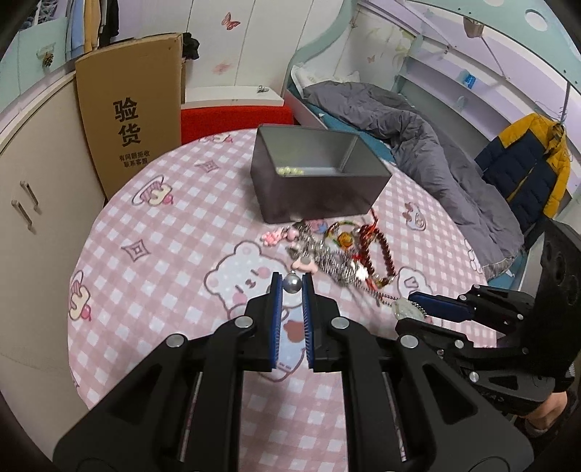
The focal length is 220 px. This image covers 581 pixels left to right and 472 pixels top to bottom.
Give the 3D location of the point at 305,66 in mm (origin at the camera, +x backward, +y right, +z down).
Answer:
(-1366, 102, -1169)

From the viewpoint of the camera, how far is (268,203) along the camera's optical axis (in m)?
0.22

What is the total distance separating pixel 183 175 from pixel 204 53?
1.38 metres

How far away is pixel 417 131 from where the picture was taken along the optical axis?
94.4 cm

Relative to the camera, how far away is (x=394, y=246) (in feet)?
0.85

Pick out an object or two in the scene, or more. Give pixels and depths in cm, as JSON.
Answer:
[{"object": "red stool", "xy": [236, 118], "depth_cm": 120.8}, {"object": "grey quilt", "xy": [418, 145], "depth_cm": 89.8}, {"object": "pink checked tablecloth", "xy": [156, 254], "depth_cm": 17.9}, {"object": "cardboard box", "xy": [131, 113], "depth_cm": 62.3}, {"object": "grey metal box", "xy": [316, 178], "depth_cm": 20.1}, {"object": "small silver bead", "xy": [291, 283], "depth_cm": 11.9}]

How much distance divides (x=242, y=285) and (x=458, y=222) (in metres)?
0.78

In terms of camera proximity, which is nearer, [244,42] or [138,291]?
[138,291]

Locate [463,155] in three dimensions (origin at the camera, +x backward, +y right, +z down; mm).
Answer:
(-1049, 1067, -430)

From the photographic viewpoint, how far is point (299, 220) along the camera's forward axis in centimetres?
24.8

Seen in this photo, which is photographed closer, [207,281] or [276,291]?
[276,291]

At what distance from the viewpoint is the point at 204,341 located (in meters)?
0.07

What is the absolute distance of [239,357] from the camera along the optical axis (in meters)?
0.06

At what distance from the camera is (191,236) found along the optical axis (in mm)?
202

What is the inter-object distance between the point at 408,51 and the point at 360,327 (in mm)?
2415

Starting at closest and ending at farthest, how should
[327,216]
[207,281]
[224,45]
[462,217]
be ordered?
1. [207,281]
2. [327,216]
3. [462,217]
4. [224,45]

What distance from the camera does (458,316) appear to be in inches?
4.95

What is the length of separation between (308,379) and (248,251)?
12.8 centimetres
